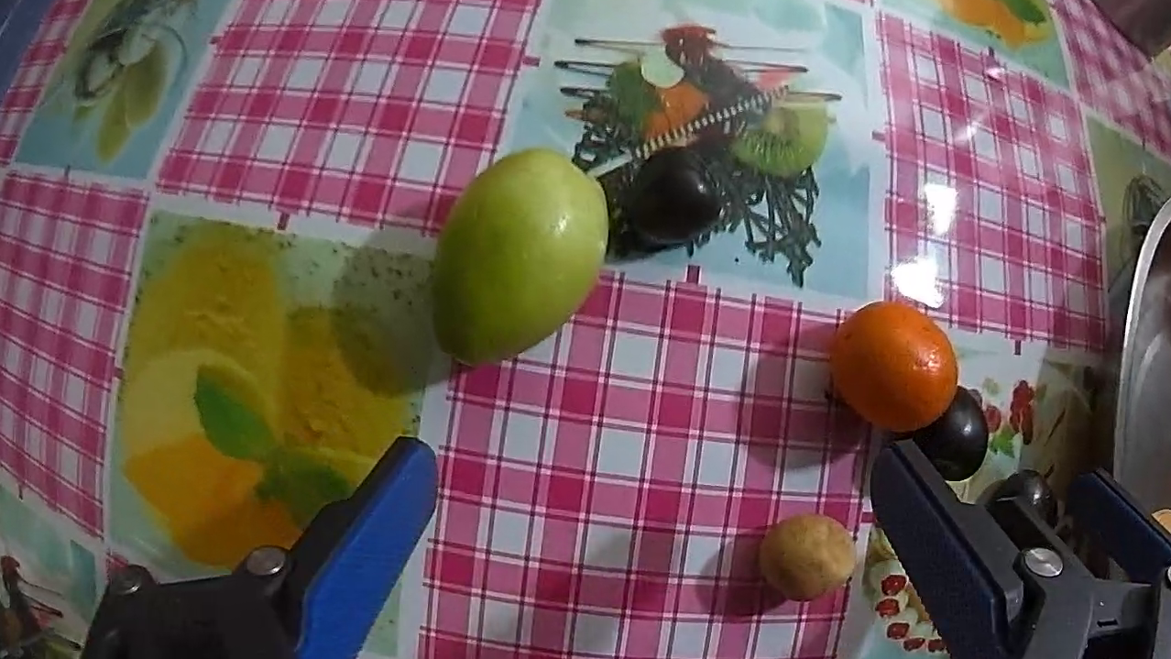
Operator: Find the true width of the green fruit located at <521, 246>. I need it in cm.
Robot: 3.7 cm
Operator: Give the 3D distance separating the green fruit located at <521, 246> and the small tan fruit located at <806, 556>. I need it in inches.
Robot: 4.0 in
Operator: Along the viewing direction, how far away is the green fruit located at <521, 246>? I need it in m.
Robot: 0.119 m
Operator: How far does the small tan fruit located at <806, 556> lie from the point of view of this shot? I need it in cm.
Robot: 12.6 cm
